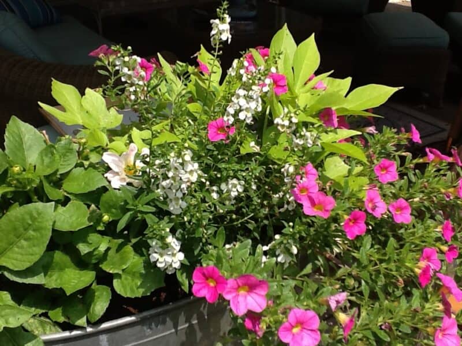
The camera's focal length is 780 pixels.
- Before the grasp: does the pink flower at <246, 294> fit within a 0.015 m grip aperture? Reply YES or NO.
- NO
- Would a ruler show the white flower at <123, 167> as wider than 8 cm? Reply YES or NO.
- NO
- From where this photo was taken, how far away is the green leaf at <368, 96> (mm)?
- approximately 832 mm
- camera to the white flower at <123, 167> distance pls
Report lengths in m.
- approximately 0.751 m
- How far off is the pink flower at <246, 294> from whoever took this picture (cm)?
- approximately 67.6 cm
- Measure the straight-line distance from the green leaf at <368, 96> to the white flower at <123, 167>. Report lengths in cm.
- approximately 27.5 cm
